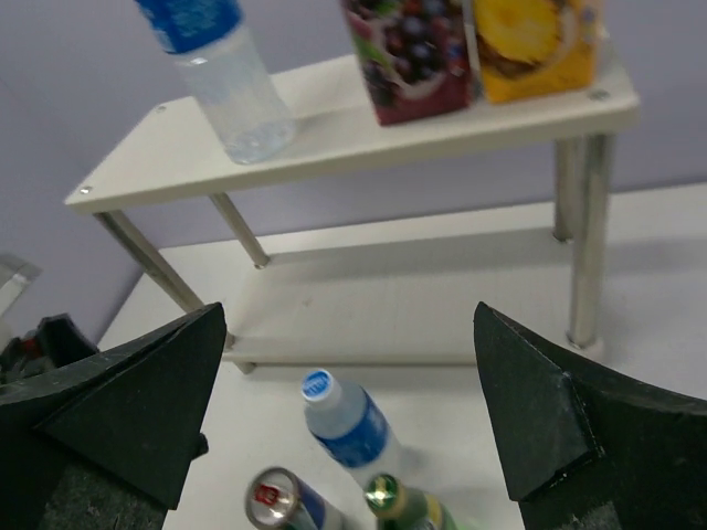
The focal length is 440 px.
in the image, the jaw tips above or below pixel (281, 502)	above
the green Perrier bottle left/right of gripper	right
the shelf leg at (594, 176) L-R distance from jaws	right: 17.3 centimeters
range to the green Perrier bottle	30.8 centimeters
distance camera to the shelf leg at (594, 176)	31.3 centimeters
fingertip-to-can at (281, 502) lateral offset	left: 6.6 centimeters
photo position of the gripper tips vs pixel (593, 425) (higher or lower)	higher
